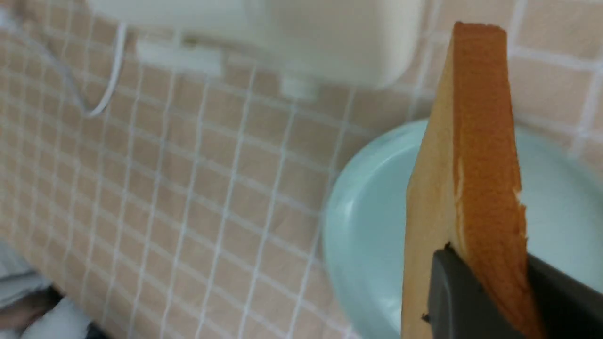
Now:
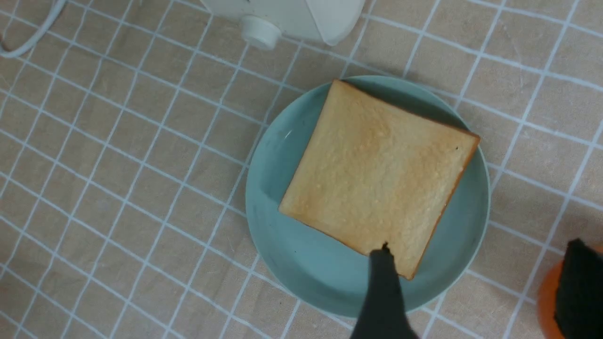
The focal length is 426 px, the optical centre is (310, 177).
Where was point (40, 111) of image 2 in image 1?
[129, 164]
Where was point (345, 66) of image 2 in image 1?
[413, 99]
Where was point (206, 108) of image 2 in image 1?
[270, 157]
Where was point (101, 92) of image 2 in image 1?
[173, 144]
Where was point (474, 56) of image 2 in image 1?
[589, 72]
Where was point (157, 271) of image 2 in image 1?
[255, 320]
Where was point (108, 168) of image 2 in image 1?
[194, 220]
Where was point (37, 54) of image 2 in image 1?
[114, 109]
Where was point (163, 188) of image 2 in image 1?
[246, 240]
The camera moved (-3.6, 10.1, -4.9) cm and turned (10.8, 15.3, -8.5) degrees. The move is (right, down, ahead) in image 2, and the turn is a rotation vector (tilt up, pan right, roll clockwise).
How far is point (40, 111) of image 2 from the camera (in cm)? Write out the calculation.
Same point in image 1: (129, 164)
Lens distortion: small
Corrected for the turn = (129, 164) rotated by (-10.8, -15.3, 8.5) degrees = (-30, 209)
Shift in y = 209 − 111 = 98 px
Pixels from centre = 209 − 177 = 32 px
Depth = (focal length × move down − pixels from centre × move ahead) / shift = (426 × 10.1 − 32 × (-4.9)) / 98 = (4302.6 − (-156.8)) / 98 = 4459.4 / 98 = 45.5 cm
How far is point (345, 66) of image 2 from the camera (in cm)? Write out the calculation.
Same point in image 1: (413, 99)
Lens distortion: small
Corrected for the turn = (413, 99) rotated by (-10.8, -15.3, 8.5) degrees = (301, 188)
Shift in y = 188 − 66 = 122 px
Pixels from centre = 188 − 177 = 11 px
Depth = (focal length × move down − pixels from centre × move ahead) / shift = (426 × 10.1 − 11 × (-4.9)) / 122 = (4302.6 − (-53.9)) / 122 = 4356.5 / 122 = 35.7 cm
